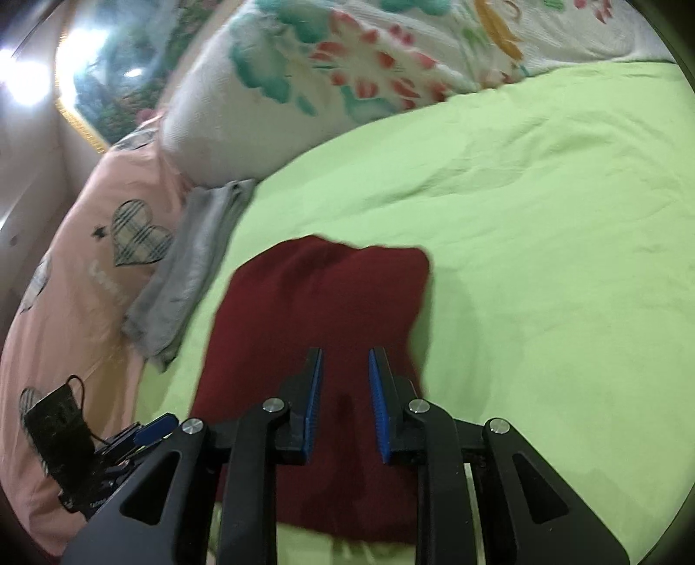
Is distance camera to the spot at pixel x=142, y=145 smaller than 100 centimetres? Write 1 for yes and 0 for no.

1

Depth reading at the spot at pixel x=512, y=209? Round it. Say it as you would aloud.

Twenty-one centimetres

What distance separates the spot at pixel x=282, y=120 from the camera? Round it. Say it as you would aloud.

Forty-six centimetres

How much distance separates the camera from the spot at pixel x=442, y=361? Round it. Say it as you would aloud.

Nineteen centimetres

How far does the spot at pixel x=181, y=201 lie from the point of view of this shot? Round it. Say it as you would aloud.

Sixty-eight centimetres

